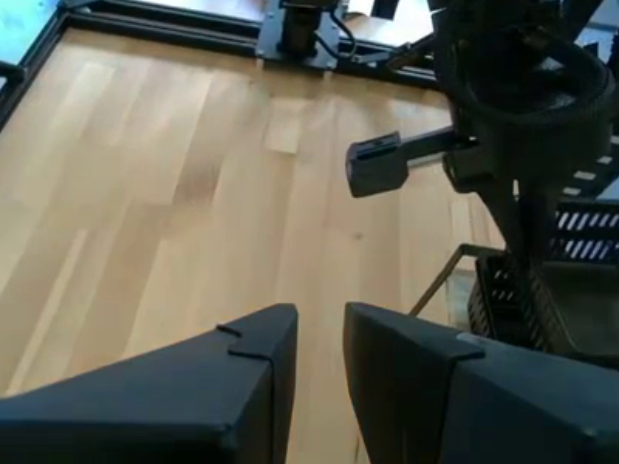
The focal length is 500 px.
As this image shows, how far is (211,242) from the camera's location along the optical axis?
57.5cm

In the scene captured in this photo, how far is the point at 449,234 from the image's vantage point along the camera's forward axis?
2.111 ft

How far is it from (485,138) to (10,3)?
249.2 cm

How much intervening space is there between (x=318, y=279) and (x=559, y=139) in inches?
14.42

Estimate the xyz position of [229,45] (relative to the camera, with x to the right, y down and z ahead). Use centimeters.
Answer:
(-12.7, -29.3, 78.4)

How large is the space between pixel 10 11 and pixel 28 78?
1.805 metres

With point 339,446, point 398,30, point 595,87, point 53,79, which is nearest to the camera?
point 595,87

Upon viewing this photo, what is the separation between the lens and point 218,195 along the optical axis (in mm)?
617

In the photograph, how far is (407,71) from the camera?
0.827m

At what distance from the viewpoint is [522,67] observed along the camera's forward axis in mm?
244

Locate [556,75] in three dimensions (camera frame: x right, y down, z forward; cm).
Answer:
(11.3, -7.2, 23.9)

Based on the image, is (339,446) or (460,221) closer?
(339,446)

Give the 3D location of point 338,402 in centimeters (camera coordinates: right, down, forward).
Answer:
(2.7, 16.9, 49.4)

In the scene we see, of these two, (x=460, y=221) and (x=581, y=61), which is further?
(x=460, y=221)

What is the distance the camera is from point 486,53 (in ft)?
0.802

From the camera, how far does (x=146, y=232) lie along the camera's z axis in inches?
22.34

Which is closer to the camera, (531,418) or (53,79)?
(531,418)

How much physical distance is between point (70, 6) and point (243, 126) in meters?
0.371

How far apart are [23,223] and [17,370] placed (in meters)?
0.175

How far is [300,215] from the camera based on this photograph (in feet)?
2.035

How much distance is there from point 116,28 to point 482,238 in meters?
0.626

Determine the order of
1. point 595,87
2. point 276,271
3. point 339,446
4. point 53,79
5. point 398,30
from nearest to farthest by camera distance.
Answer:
point 595,87
point 339,446
point 276,271
point 53,79
point 398,30

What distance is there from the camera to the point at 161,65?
2.426ft
